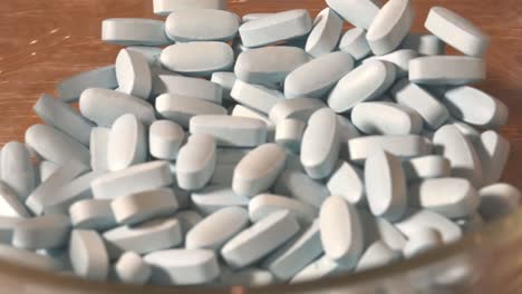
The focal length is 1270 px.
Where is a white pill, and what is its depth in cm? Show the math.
Position in the image: (388, 146)
Edges: (348, 147), (431, 145)
Size in pixels = sqrt((431 - 348)^2 + (147 - 145)^2) = 83 px
Actual size: about 1.9 cm
Depth = focal length * actual size / size in pixels = 1270 * 1.9 / 83 = 29.1 cm
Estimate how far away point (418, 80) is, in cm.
31.1
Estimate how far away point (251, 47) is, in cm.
33.1
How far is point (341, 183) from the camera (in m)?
0.29
